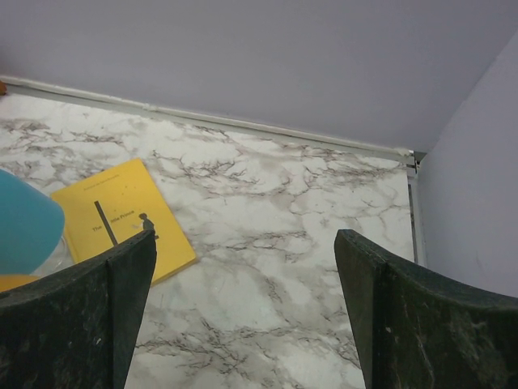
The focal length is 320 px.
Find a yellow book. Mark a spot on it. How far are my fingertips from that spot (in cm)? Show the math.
Where the fingertips would meet: at (245, 235), depth ≈ 14.9 cm
Yellow book: at (117, 203), depth ≈ 49.4 cm
Forward = object depth − fingertip depth = 49.4 − 14.9 = 34.5 cm
Right of the fingertips ≈ -21.5 cm
Down from the fingertips ≈ -0.7 cm
Straight-line distance = √(forward² + right² + down²) = √(34.5² + (-21.5)² + (-0.7)²) = 40.7 cm
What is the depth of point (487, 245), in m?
0.41
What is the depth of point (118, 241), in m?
0.46
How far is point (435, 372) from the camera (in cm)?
7.1
